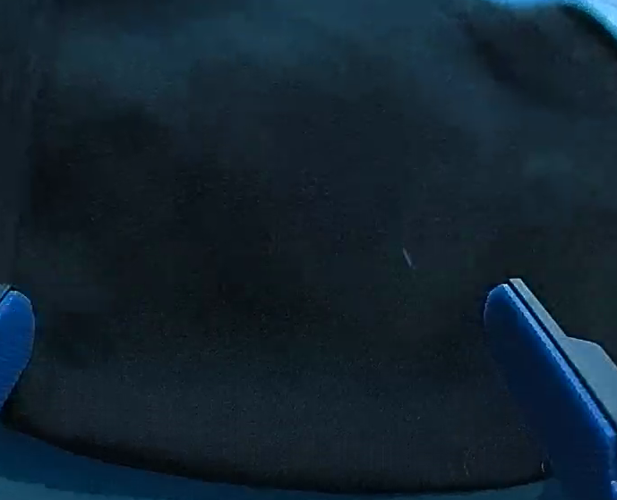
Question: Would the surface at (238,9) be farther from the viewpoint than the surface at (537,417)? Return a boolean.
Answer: True

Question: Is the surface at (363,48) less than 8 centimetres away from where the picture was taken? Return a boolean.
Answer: False

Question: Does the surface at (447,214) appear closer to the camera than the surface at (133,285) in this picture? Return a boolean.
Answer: False

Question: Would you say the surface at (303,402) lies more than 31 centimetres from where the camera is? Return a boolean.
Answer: False

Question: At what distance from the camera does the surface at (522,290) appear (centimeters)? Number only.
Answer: 10.7

